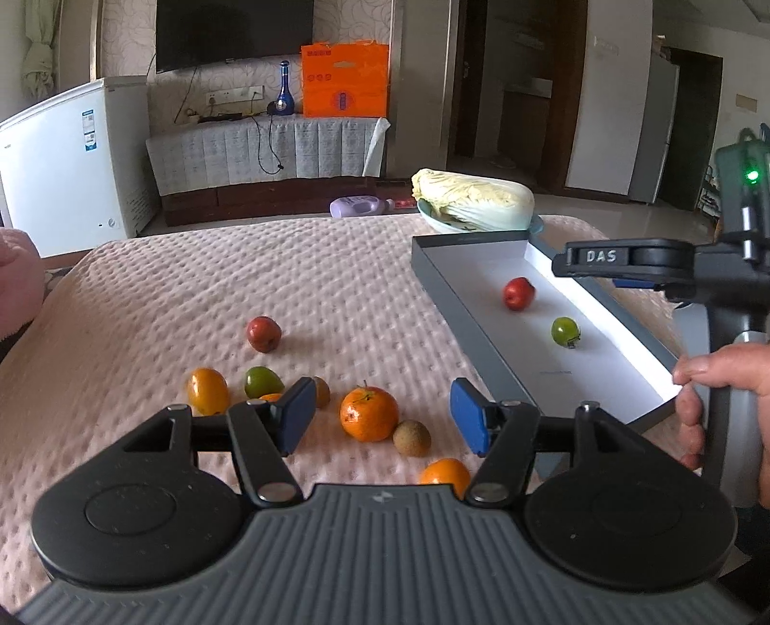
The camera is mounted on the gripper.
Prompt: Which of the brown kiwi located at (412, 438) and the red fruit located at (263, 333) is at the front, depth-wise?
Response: The brown kiwi.

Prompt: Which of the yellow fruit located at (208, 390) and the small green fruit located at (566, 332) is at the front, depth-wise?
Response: The yellow fruit.

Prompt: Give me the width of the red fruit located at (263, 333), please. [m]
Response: 0.034 meters.

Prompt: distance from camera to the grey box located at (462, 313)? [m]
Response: 0.310 meters.

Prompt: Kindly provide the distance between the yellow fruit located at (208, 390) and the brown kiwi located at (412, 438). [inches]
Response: 5.9 inches.

